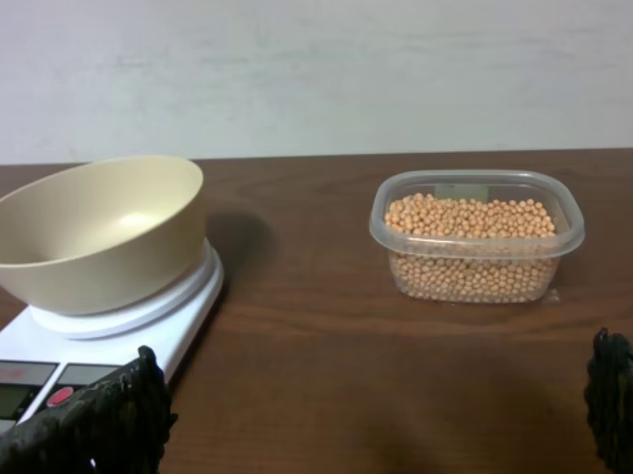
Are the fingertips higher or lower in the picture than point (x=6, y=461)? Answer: higher
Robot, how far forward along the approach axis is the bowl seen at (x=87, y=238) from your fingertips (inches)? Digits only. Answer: 10.9
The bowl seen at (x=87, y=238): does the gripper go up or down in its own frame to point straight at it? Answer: down
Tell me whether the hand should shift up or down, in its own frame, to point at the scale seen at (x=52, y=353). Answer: down
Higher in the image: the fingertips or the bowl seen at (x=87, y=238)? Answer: the bowl seen at (x=87, y=238)
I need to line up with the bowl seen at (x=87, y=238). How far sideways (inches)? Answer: 10.1 left
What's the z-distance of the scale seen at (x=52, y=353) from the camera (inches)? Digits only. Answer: 12.1
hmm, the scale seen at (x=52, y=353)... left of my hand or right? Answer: left
